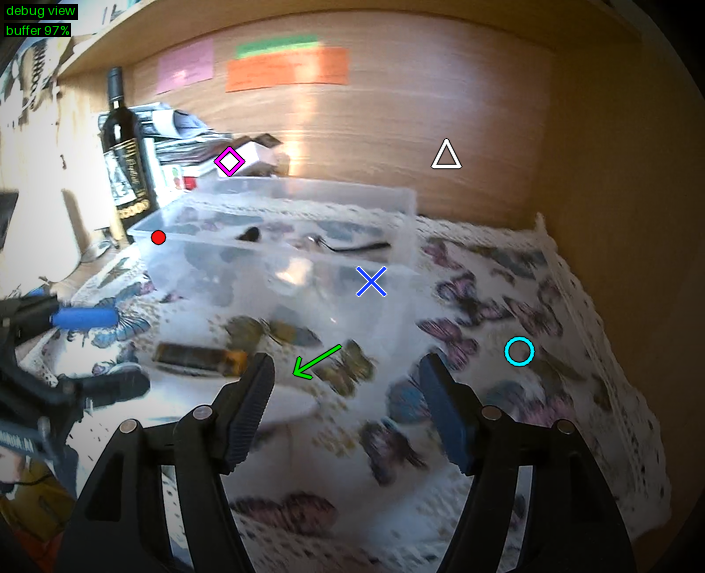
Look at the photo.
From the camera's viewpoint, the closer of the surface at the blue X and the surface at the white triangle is the surface at the blue X.
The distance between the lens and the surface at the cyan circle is 8 inches.
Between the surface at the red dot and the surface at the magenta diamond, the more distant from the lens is the surface at the magenta diamond.
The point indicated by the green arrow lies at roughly 7 inches from the camera.
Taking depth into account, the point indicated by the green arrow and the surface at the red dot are 6 inches apart.
